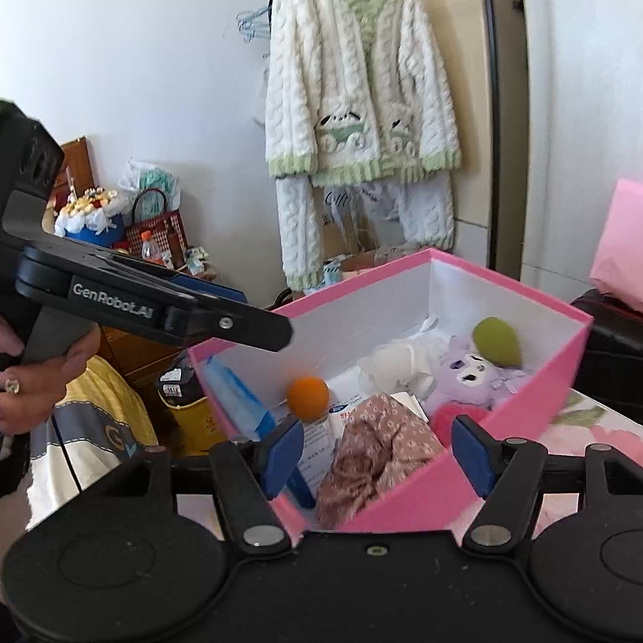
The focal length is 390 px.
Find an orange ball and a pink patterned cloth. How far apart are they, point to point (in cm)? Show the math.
Orange ball: pixel (308, 395), depth ~ 35.8 cm
Pink patterned cloth: pixel (385, 444), depth ~ 29.0 cm
Gap across the image ~ 7.7 cm
Depth gap = 35.8 - 29.0 = 6.8 cm
Straight-line distance = sqrt(gap across the image**2 + depth gap**2) = sqrt(7.7**2 + 6.8**2) = 10.3 cm
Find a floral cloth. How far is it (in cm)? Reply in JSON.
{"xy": [583, 422], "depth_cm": 33.9}
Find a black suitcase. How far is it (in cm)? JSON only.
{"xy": [641, 367], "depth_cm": 65.1}
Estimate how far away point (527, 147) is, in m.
0.993
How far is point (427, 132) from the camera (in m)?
0.969
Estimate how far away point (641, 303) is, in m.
0.672
